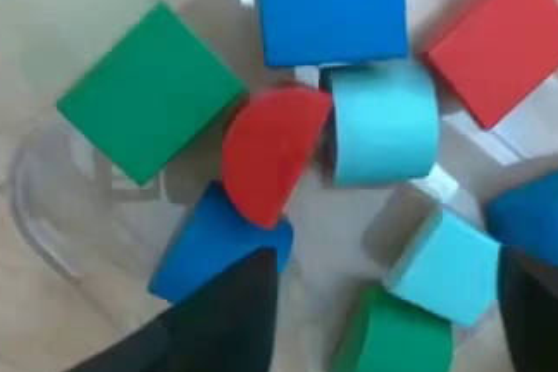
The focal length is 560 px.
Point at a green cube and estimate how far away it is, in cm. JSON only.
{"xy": [152, 92], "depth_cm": 14.3}
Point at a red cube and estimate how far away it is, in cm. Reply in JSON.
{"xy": [505, 43], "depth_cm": 15.6}
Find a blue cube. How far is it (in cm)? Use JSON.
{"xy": [329, 4], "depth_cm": 14.4}
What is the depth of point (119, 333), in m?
0.18
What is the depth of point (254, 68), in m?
0.17
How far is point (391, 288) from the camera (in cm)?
17.0
